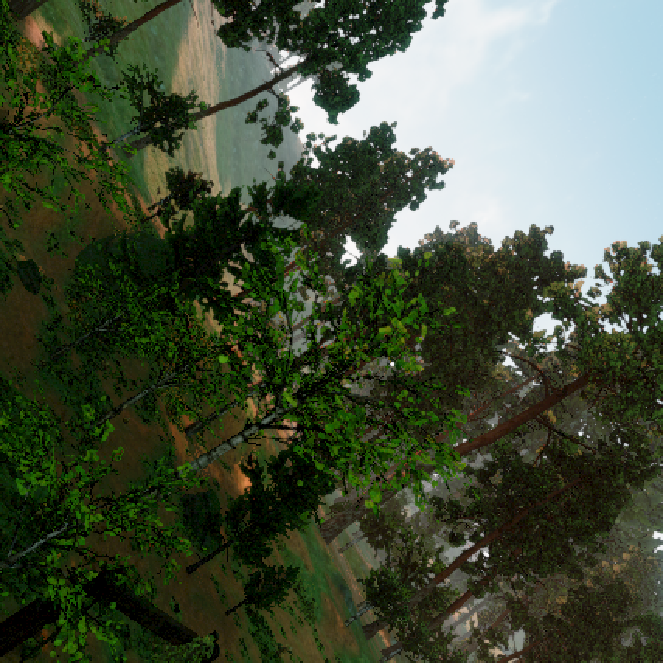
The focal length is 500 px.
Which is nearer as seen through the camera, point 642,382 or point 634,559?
point 642,382

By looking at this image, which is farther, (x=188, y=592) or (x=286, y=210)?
(x=286, y=210)

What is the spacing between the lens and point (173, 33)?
63408 millimetres

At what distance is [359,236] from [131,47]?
3097cm

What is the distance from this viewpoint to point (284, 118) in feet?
140

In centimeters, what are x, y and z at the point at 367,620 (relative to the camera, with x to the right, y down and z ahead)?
(337, 2893, 5147)

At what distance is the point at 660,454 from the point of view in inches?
1819

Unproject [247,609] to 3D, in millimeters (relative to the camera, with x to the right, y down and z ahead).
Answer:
(-3776, 12195, 22099)

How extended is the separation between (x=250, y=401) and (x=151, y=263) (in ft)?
56.5

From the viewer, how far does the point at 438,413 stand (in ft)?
180

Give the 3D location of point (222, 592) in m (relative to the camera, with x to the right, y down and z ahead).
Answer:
(-5.14, 12.08, 23.21)

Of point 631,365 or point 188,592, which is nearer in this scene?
point 188,592

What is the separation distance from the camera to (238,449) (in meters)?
39.4

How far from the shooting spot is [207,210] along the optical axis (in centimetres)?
2538

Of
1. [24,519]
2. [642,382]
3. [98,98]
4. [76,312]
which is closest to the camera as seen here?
[24,519]

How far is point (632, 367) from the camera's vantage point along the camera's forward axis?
149 ft

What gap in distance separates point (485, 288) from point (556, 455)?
1749cm

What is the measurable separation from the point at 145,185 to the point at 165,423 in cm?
2492

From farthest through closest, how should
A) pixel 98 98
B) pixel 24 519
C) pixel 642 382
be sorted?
pixel 642 382 > pixel 98 98 > pixel 24 519

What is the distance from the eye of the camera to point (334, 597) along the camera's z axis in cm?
4004

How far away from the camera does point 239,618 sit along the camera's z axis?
23.2 metres

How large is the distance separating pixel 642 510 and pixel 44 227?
8583cm

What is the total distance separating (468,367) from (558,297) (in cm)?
1101
